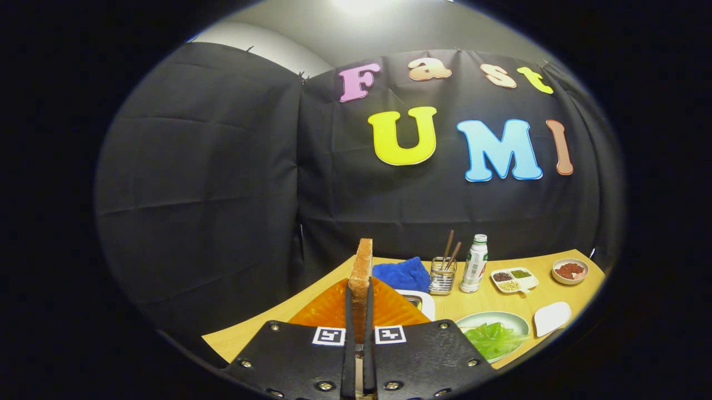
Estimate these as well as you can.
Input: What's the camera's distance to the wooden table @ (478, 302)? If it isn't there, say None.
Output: 36.5 cm
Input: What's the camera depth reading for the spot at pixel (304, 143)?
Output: 97.3 cm
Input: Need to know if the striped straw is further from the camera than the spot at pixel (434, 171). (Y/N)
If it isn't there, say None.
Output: None
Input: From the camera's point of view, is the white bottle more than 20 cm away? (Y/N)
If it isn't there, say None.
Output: Y
